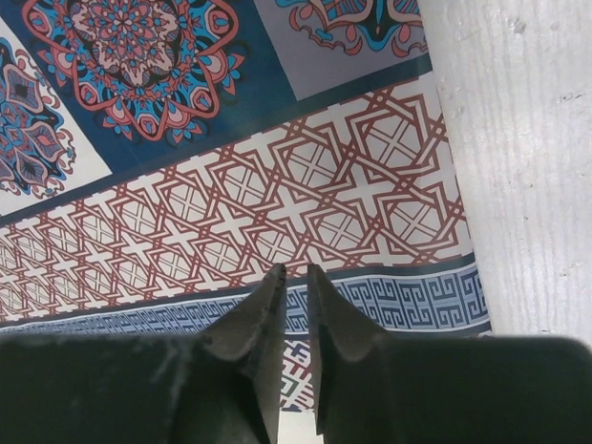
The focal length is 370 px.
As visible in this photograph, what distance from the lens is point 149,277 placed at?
0.25 meters

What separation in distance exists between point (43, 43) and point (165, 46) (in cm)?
6.5

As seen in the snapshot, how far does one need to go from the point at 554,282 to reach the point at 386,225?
0.08m

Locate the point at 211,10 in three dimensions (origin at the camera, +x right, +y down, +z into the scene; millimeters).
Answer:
(-33, -83, 146)

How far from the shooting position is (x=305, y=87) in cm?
15.2

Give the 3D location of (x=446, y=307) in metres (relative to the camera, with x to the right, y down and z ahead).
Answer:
(0.079, 0.045, 0.193)

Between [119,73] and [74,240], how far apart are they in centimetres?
13.3

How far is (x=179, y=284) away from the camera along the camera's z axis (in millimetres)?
245

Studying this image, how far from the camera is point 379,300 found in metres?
0.20

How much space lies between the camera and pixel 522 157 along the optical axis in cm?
14.3

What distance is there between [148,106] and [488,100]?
14.7 centimetres

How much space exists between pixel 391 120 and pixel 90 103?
0.485ft

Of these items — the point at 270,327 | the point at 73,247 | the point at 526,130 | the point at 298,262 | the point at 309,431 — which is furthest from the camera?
the point at 309,431

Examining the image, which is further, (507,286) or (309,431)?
(309,431)

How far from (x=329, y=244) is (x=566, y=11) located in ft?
0.42

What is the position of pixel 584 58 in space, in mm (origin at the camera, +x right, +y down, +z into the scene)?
(96, -54, 122)

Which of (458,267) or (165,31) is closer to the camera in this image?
(165,31)

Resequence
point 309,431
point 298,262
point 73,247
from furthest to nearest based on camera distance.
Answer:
point 309,431 > point 73,247 > point 298,262

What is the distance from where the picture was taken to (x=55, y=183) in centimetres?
22.5

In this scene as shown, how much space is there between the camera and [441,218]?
16.6 cm

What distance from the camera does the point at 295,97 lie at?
0.16m

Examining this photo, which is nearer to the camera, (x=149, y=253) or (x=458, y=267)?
(x=458, y=267)

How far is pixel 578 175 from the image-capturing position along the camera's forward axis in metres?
0.14
